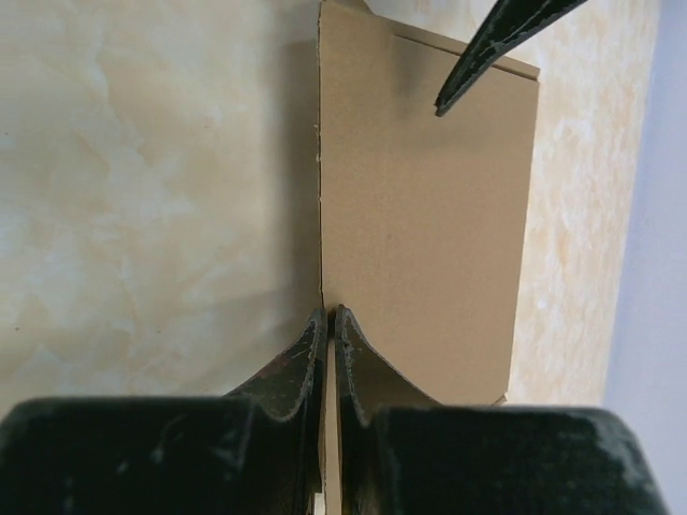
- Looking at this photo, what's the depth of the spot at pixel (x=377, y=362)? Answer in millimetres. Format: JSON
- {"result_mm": 97}
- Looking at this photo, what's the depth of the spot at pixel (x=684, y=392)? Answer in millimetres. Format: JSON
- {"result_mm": 570}
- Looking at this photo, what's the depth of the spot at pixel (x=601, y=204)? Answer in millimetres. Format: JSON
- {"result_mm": 465}
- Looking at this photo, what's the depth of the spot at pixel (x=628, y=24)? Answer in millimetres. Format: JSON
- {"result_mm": 429}
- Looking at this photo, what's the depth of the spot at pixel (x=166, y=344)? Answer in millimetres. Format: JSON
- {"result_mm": 142}
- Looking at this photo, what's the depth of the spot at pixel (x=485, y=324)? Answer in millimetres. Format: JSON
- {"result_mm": 229}
